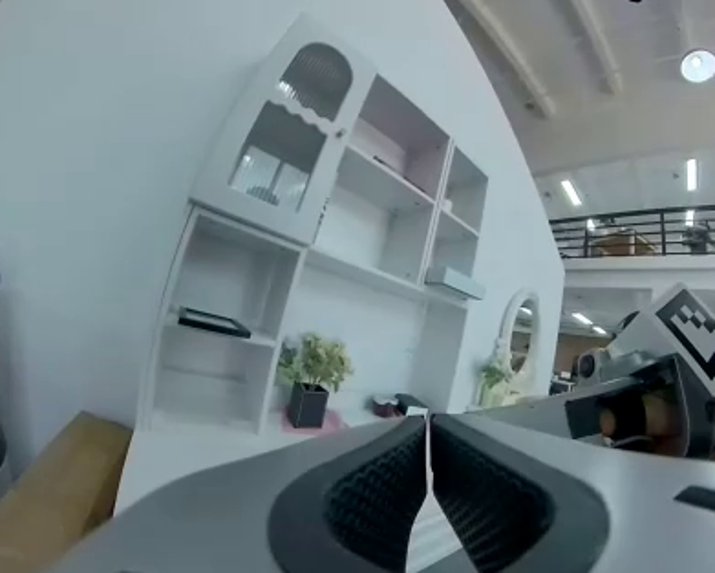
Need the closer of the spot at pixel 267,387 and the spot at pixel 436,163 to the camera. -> spot at pixel 267,387
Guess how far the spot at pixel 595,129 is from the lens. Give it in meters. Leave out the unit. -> 3.745
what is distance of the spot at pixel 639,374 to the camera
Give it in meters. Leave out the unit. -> 0.094
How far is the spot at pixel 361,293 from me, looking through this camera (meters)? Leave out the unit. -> 1.105
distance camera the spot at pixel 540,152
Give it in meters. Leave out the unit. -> 4.727
